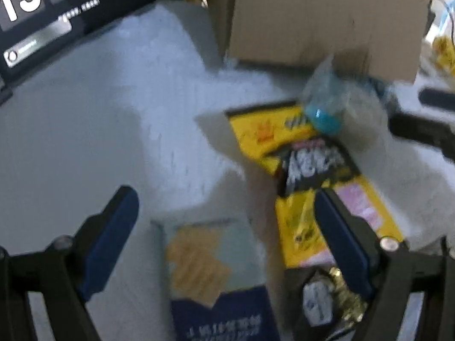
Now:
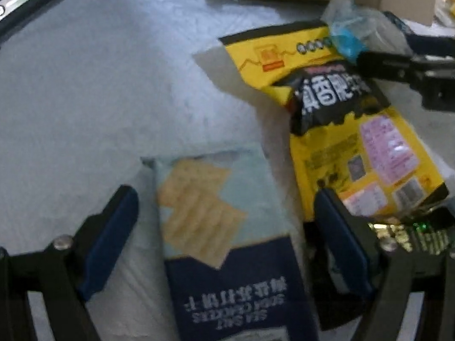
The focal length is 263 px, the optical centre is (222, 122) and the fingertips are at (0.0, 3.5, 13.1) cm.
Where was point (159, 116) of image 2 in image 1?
[164, 182]
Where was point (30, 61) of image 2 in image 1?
[43, 114]
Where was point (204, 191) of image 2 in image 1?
[201, 251]
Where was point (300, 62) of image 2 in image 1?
[287, 136]
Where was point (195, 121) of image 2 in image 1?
[194, 189]
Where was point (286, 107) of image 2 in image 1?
[275, 175]
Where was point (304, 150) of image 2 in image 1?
[287, 210]
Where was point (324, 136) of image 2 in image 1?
[304, 200]
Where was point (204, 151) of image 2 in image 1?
[202, 218]
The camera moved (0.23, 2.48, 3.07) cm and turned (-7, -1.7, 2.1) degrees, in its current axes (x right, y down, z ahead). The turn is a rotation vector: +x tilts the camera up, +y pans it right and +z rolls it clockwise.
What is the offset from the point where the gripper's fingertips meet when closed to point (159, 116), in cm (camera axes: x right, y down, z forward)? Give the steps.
In image 1: (164, 182)
Lens distortion: too large to triangulate
Depth ~ 14.9 cm
Right of the camera = (x - centre x) * depth / focal length = (159 - 222) * 14.9 / 263 = -3.6 cm
Down from the camera = (y - centre y) * depth / focal length = (116 - 122) * 14.9 / 263 = -0.3 cm
Offset = (right, down, depth) - fingertips = (-3.6, -0.3, 14.9) - (0.0, 3.5, 13.1) = (-3.6, -3.8, 1.8) cm
Would closing now pinch that exact spot? no
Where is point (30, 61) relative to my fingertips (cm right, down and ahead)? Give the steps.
In image 1: (43, 114)
Lens distortion: too large to triangulate
Depth ~ 17.0 cm
Right of the camera ~ -15.9 cm
Down from the camera ~ -5.0 cm
Offset = (right, down, depth) - fingertips = (-15.9, -5.0, 17.0) - (0.0, 3.5, 13.1) = (-15.9, -8.5, 3.9) cm
Would closing now pinch that exact spot? no
